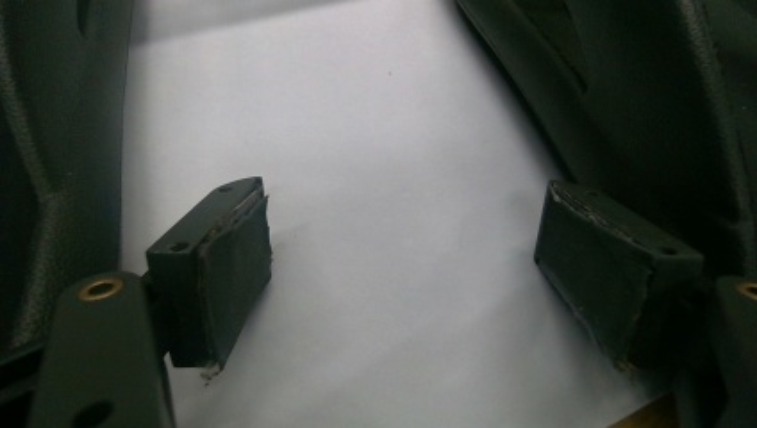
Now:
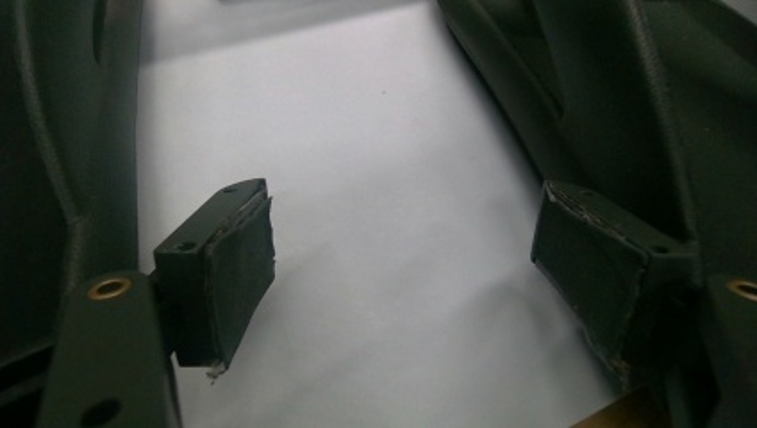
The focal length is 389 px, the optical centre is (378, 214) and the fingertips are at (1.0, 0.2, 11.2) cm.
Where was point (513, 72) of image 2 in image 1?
[530, 46]
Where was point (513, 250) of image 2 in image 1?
[526, 249]
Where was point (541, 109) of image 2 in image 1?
[562, 85]
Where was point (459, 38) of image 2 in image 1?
[470, 16]
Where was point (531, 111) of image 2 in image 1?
[550, 88]
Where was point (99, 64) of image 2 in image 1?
[83, 36]
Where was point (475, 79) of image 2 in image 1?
[488, 58]
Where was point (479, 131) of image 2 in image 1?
[492, 112]
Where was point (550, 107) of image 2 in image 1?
[572, 82]
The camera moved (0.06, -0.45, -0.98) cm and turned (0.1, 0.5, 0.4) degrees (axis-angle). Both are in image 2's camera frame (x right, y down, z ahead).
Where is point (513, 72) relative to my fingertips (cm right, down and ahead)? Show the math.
In image 1: (530, 46)
Lens distortion: small
With the camera's turn undone = (530, 46) rotated by (-0.1, -0.5, -0.4) degrees = (525, 46)
Parallax in y = 46 - 72 = -26 px
Pixels from centre = 46 - 214 = -168 px
Depth = (focal length * move down - pixels from centre * move ahead) / parallax = (389 * (-0.45) - (-168) * (-0.98)) / (-26) = (-175.05 - 164.64) / (-26) = -339.69 / (-26) = 13.1 cm
Right of the camera = (x - centre x) * depth / focal length = (513 - 378) * 13.1 / 389 = 4.5 cm
Down from the camera = (y - centre y) * depth / focal length = (72 - 214) * 13.1 / 389 = -4.8 cm
From the fingertips = (right, down, depth) - fingertips = (4.5, -4.8, 13.1) - (1.0, 0.2, 11.2) = (3.5, -5.0, 1.9) cm
Is that point where the fingertips would close? no
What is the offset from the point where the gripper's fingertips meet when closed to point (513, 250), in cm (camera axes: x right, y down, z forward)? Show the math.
In image 1: (526, 249)
Lens distortion: small
With the camera's turn undone = (526, 249) rotated by (-0.1, -0.5, -0.4) degrees = (522, 249)
Parallax in x = 522 - 513 = 9 px, too small to triangulate
Depth by eye ≈ 12.2 cm
Right of the camera = (x - centre x) * depth / focal length = (513 - 378) * 12.2 / 389 = 4.2 cm
Down from the camera = (y - centre y) * depth / focal length = (250 - 214) * 12.2 / 389 = 1.1 cm
From the fingertips = (right, down, depth) - fingertips = (4.2, 1.1, 12.2) - (1.0, 0.2, 11.2) = (3.2, 0.9, 1.0) cm
Is that point where the fingertips would close? maybe
